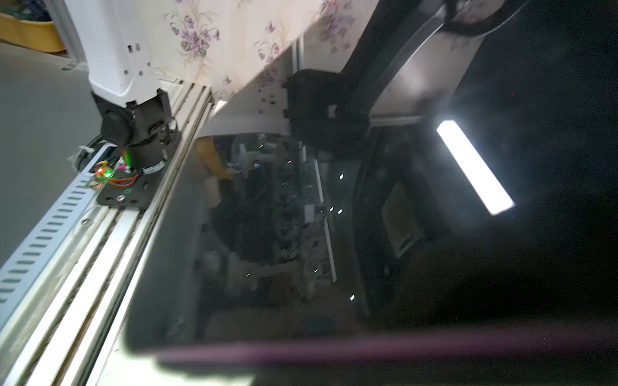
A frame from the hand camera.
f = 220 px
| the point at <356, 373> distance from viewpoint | 59 mm |
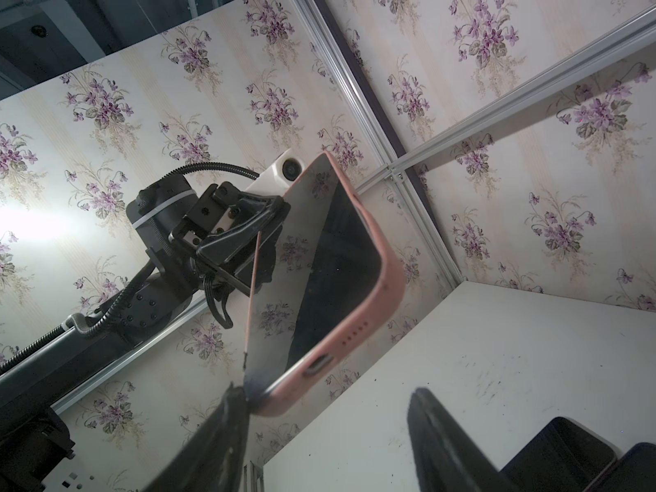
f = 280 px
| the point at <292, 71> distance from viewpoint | 742 mm |
